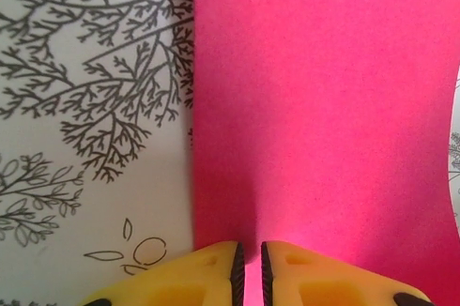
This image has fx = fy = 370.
fingertip plane to the paper near (327, 66) (m) ... 0.016
the paper near (327, 66) left-right offset (m; use signs: + is left) ... -0.018
